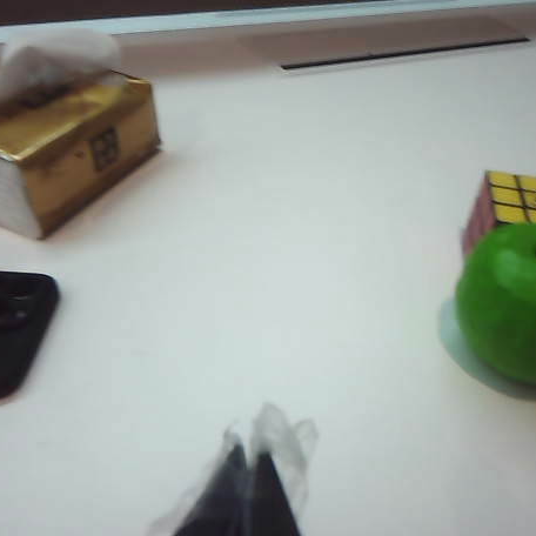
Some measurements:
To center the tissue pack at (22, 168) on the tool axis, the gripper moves 15.5 centimeters left and 2.8 centimeters down.
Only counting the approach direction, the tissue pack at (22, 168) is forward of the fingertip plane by 23.2 centimeters.
